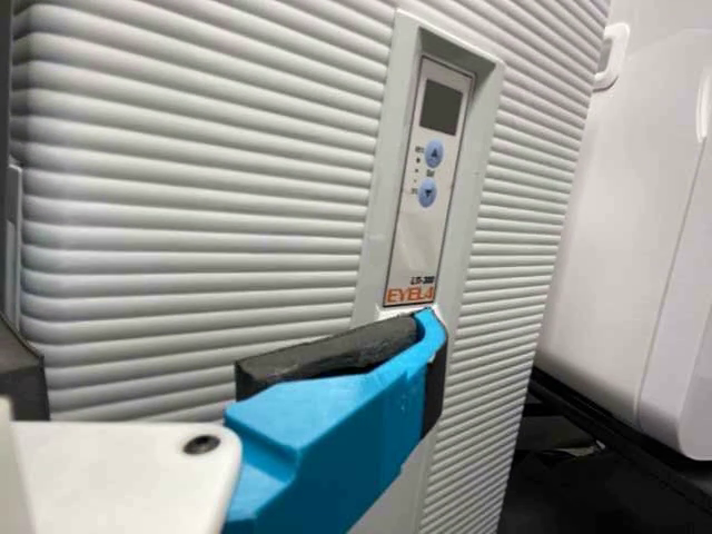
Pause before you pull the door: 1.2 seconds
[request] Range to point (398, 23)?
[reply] I'd say 20.6 cm.
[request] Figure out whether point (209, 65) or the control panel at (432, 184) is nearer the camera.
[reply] Point (209, 65) is nearer the lens.
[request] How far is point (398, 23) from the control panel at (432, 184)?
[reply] Approximately 7.3 cm.
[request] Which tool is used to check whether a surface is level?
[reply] A spirit level
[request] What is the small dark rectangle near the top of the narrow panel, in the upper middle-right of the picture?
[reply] It is a display screen that looks blank.
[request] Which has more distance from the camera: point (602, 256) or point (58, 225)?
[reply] point (602, 256)
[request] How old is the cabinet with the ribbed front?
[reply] I can't tell its age from the photo.
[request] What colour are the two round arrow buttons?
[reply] Light blue
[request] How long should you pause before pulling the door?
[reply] 1.2 seconds
